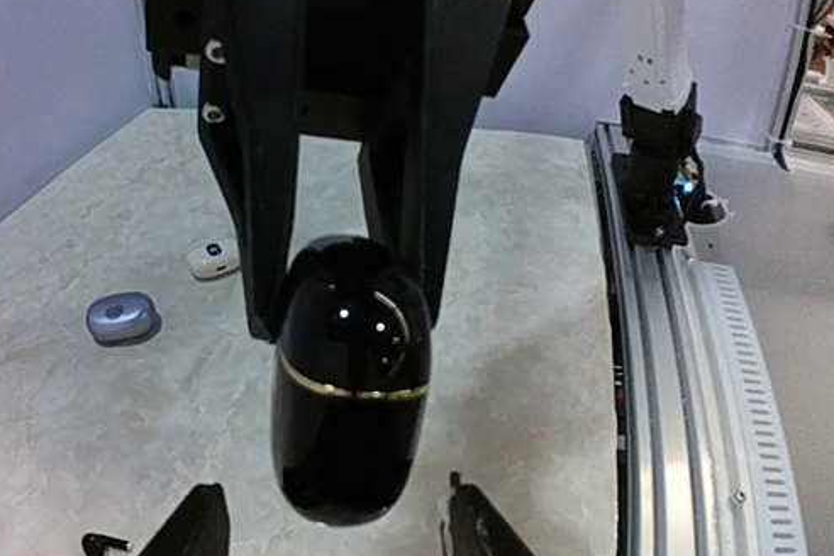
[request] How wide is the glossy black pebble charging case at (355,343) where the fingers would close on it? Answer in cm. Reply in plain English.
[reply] About 2.1 centimeters.
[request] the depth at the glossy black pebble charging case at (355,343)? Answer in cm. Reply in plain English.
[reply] 7.6 centimeters or so.
